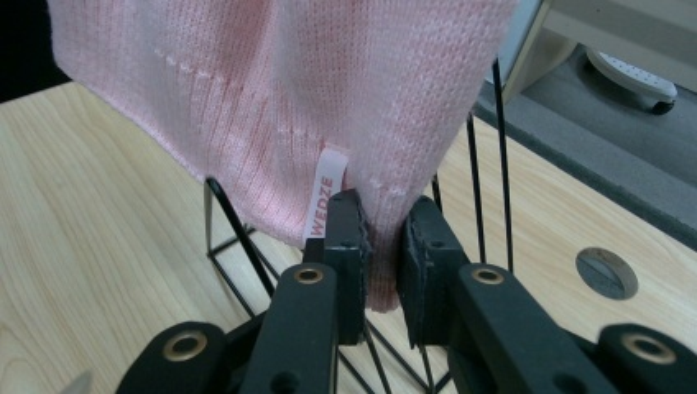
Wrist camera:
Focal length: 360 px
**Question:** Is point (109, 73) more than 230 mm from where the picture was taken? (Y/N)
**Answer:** N

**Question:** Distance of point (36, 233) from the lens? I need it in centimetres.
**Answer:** 29.9 cm

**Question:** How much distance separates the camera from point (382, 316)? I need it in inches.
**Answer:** 10.6 in

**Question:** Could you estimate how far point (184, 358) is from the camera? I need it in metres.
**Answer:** 0.054 m

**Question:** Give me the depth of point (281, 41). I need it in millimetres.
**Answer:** 98 mm

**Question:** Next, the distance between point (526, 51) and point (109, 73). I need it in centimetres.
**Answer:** 139.4 cm

